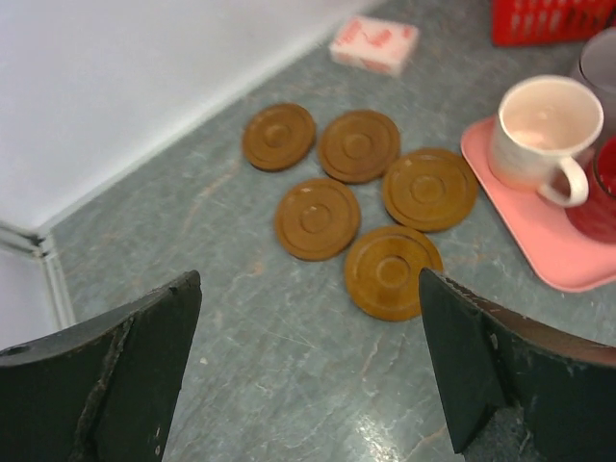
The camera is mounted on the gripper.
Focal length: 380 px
Which horizontal direction in the frame should the gripper slide to get away from the red mug?
(A) left
(B) right
Answer:
A
Is the pink tray at pixel 574,264 to be moved right or left in the image to line up with the gripper, which stays still?
(A) right
(B) left
Answer:
B
Would the fingertips end up short of the red mug if the gripper moved forward exactly 3 in?
(A) No
(B) Yes
Answer:
B
